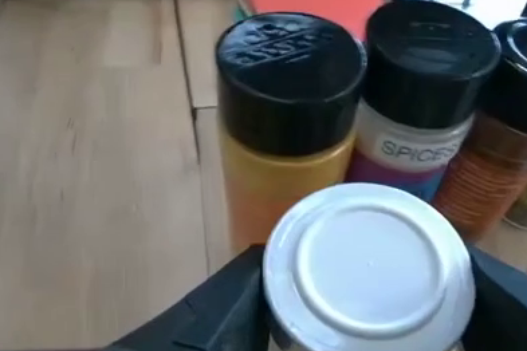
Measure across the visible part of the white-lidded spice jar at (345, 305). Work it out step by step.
Real span ≈ 4.1 cm
Edge pixels: (270, 305), (472, 305)
Apparent span = 472 - 270 = 202 px
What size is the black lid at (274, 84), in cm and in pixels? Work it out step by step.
Real span ≈ 3.9 cm
Edge pixels: (219, 84), (360, 84)
Apparent span = 360 - 219 = 141 px
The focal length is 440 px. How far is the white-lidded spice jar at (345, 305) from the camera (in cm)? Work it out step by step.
Depth = focal length * real span / apparent span = 440 * 4.1 / 202 = 8.9 cm
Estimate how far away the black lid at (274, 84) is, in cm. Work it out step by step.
Depth = focal length * real span / apparent span = 440 * 3.9 / 141 = 12.2 cm
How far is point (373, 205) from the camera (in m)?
0.100
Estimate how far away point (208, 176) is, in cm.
29.0
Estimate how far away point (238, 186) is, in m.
0.149
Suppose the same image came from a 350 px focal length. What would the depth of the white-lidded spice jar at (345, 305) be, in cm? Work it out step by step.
Depth = focal length * real span / apparent span = 350 * 4.1 / 202 = 7.1 cm
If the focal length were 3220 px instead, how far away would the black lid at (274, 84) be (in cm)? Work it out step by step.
Depth = focal length * real span / apparent span = 3220 * 3.9 / 141 = 89.1 cm
